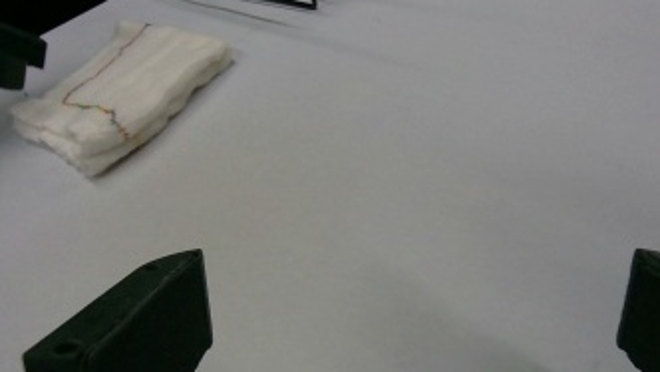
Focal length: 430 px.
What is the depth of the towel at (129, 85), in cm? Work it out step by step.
True size ≈ 13.2 cm
Edges: (50, 148), (194, 34)
Size in pixels = √((194 - 50)² + (148 - 34)²) = 184 px
Depth = focal length · true size / size in pixels = 430 · 13.2 / 184 = 30.8 cm
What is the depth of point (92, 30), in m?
0.458
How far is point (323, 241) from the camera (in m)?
0.193
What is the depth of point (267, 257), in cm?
19.5
